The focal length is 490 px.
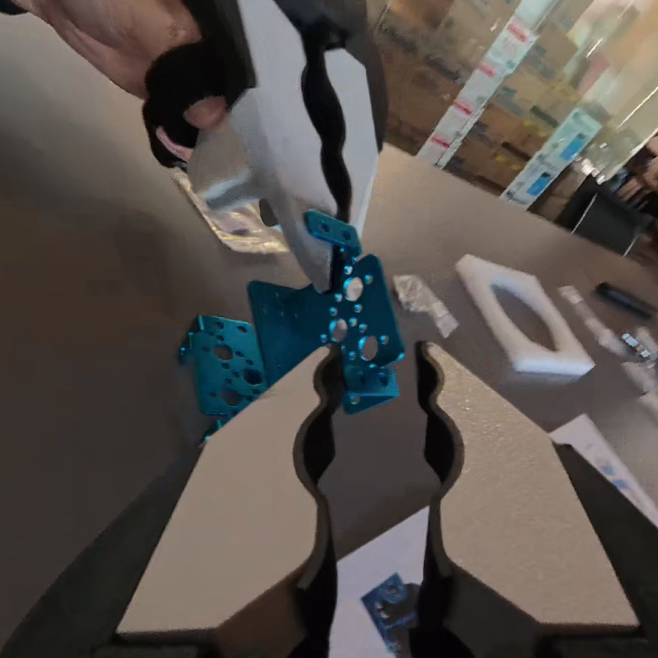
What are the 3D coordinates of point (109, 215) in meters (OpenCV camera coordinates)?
(-0.101, -0.050, 0.258)

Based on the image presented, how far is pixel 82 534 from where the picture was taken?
154mm

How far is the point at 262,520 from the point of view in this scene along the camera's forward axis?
0.254ft

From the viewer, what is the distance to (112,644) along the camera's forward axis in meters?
0.061

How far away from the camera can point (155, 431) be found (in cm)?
19.0

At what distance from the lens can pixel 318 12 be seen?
204 mm

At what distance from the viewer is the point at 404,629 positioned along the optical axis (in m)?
0.177

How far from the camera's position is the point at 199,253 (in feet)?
0.895

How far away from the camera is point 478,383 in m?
0.109

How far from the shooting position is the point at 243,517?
0.256 feet
